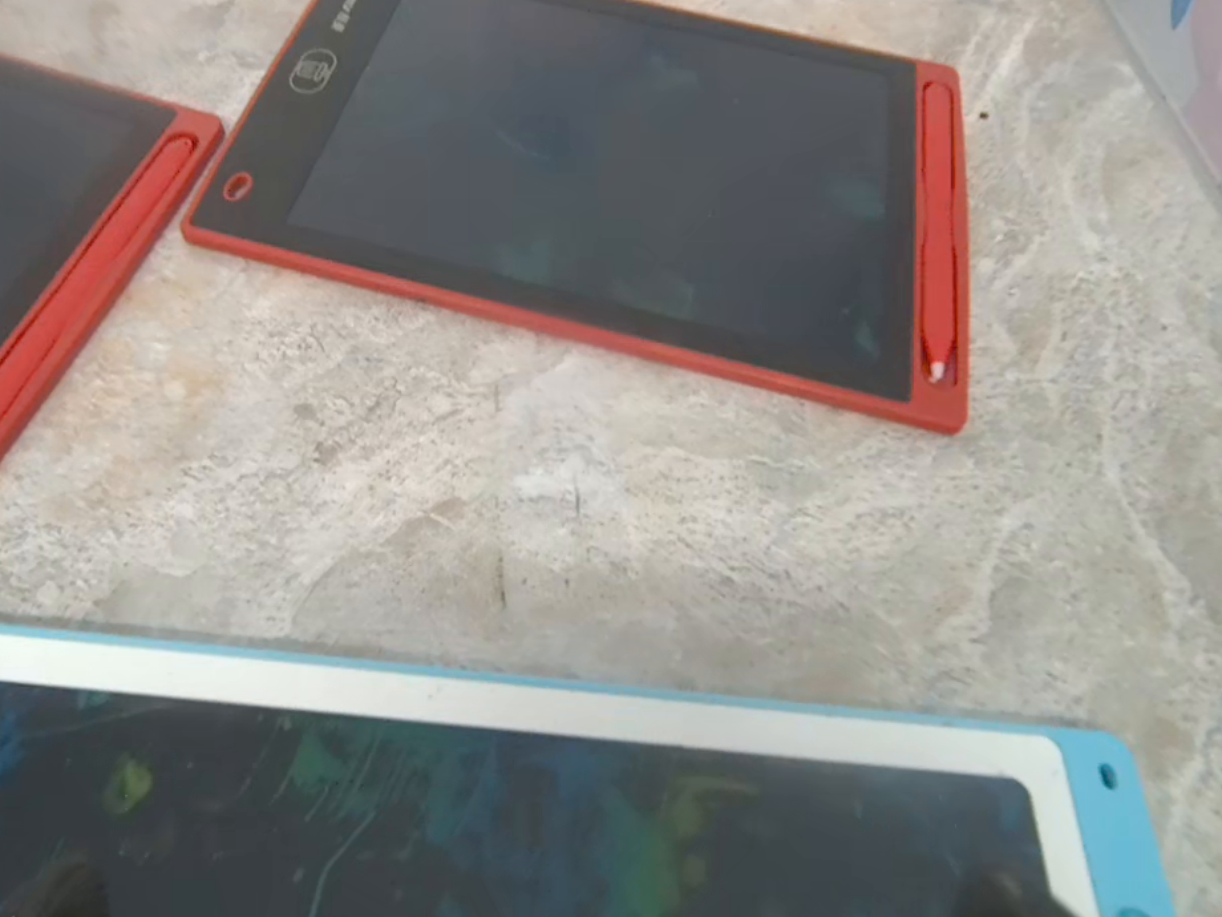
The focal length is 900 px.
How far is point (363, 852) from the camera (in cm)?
18.2
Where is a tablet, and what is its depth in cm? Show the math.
Location: (655, 182)
Opposite edges: (264, 82), (965, 254)
Size in pixels = sqrt((965 - 264)**2 + (254 - 82)**2) = 722 px
Real size ~ 23.3 cm
Distance = focal length * real size / size in pixels = 900 * 23.3 / 722 = 29.0 cm
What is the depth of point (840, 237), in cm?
27.8
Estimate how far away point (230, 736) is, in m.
0.191
